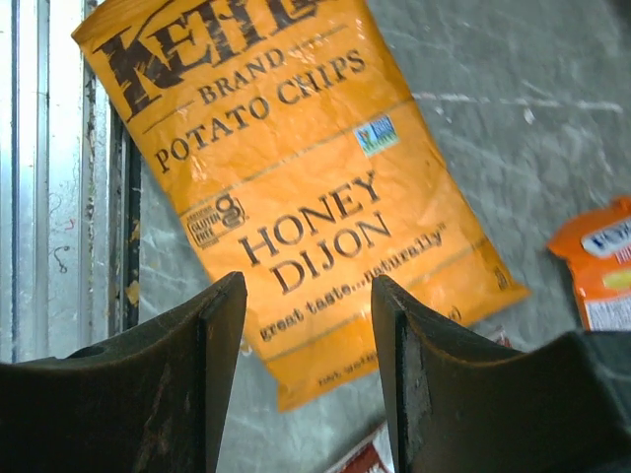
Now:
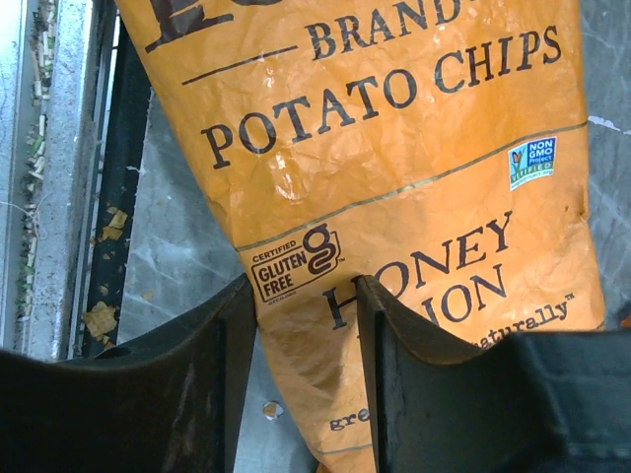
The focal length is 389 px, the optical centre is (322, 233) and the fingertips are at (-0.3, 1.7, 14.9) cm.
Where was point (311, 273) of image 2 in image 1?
[226, 227]
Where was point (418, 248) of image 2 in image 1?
[302, 204]
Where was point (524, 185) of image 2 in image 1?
[380, 153]
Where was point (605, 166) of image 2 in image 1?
[474, 127]
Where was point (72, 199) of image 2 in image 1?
[108, 212]
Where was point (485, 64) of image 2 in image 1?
[312, 83]
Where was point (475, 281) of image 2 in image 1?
[360, 225]
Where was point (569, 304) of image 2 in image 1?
[442, 233]
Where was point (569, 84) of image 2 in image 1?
[380, 80]
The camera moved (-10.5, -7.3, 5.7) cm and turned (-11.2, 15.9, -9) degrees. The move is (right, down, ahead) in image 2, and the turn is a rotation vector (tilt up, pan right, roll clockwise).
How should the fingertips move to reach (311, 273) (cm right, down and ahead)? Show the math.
In image 1: (226, 227)
Lens distortion: small
With the camera's turn undone = (226, 227) rotated by (11.2, -15.9, 9) degrees = (104, 117)
Shift in x = 104 − 311 = -207 px
Pixels from centre = 104 − 322 = -218 px
Depth = (focal length × move right − pixels from centre × move ahead) ÷ shift = (389 × (-10.5) − (-218) × 5.7) ÷ (-207) = (-4084.5 − (-1242.6)) ÷ (-207) = -2841.9 ÷ (-207) = 13.7 cm
Right of the camera = (x − centre x) × depth ÷ focal length = (311 − 322) × 13.7 ÷ 389 = -0.4 cm
Down from the camera = (y − centre y) × depth ÷ focal length = (273 − 233) × 13.7 ÷ 389 = 1.4 cm
Offset = (right, down, depth) − fingertips = (-0.4, 1.4, 13.7) − (-0.3, 1.7, 14.9) = (-0.1, -0.3, -1.2) cm
Between the fingers? maybe
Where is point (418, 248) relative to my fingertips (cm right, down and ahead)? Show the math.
In image 1: (302, 204)
Lens distortion: small
With the camera's turn undone = (302, 204) rotated by (11.2, -15.9, 9) degrees = (198, 109)
Shift in x = 198 − 418 = -220 px
Pixels from centre = 198 − 322 = -124 px
Depth = (focal length × move right − pixels from centre × move ahead) ÷ shift = (389 × (-10.5) − (-124) × 5.7) ÷ (-220) = (-4084.5 − (-706.8)) ÷ (-220) = -3377.7 ÷ (-220) = 15.4 cm
Right of the camera = (x − centre x) × depth ÷ focal length = (418 − 322) × 15.4 ÷ 389 = 3.8 cm
Down from the camera = (y − centre y) × depth ÷ focal length = (248 − 233) × 15.4 ÷ 389 = 0.6 cm
Offset = (right, down, depth) − fingertips = (3.8, 0.6, 15.4) − (-0.3, 1.7, 14.9) = (4.1, -1.1, 0.5) cm
Between the fingers? maybe
